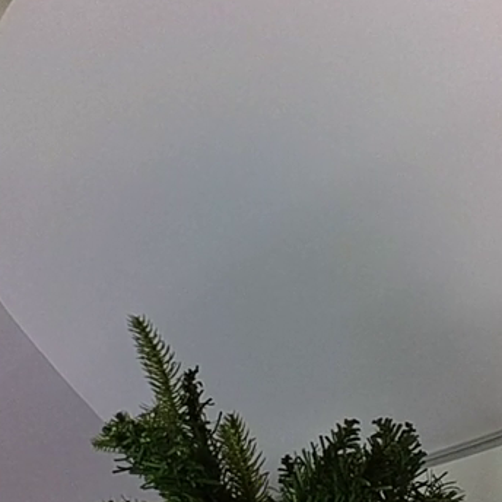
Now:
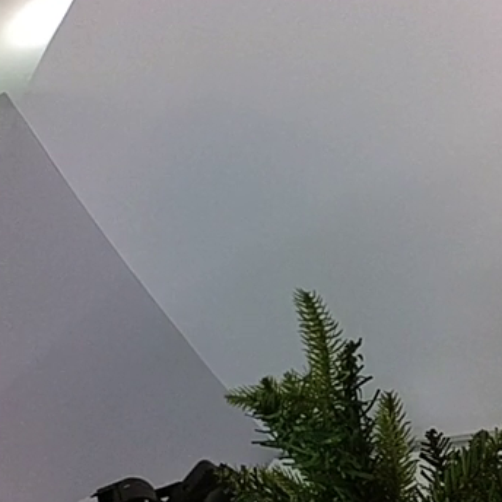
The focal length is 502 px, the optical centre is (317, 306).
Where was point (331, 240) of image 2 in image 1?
[213, 296]
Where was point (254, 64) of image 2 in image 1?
[131, 136]
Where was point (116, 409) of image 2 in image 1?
[28, 479]
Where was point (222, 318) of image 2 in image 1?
[122, 384]
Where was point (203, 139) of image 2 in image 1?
[90, 209]
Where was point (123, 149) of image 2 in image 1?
[19, 224]
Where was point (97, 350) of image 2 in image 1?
[5, 422]
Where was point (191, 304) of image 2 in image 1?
[92, 372]
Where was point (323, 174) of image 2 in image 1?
[199, 234]
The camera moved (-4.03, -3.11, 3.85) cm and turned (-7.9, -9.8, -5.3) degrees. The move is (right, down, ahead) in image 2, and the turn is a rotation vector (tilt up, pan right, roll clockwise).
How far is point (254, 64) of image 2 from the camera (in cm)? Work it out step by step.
Same point in image 1: (131, 136)
Lens distortion: too large to triangulate
Depth by eye ≈ 57.5 cm
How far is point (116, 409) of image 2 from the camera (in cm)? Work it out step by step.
Same point in image 1: (28, 479)
Lens distortion: too large to triangulate
Depth by eye ≈ 86.2 cm
